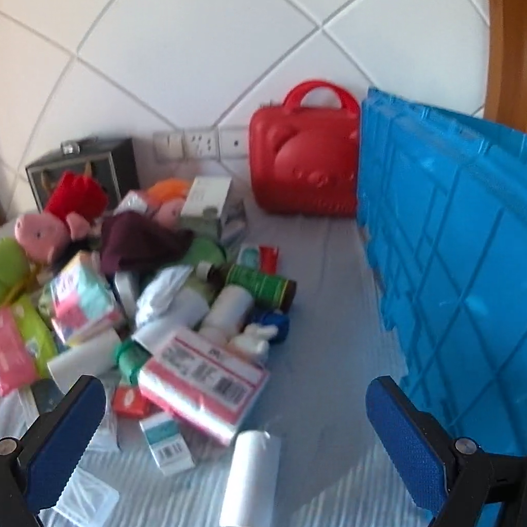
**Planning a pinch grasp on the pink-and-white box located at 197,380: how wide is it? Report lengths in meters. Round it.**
Around 0.12 meters across.

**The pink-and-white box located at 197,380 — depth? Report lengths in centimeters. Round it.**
Approximately 32 centimeters.

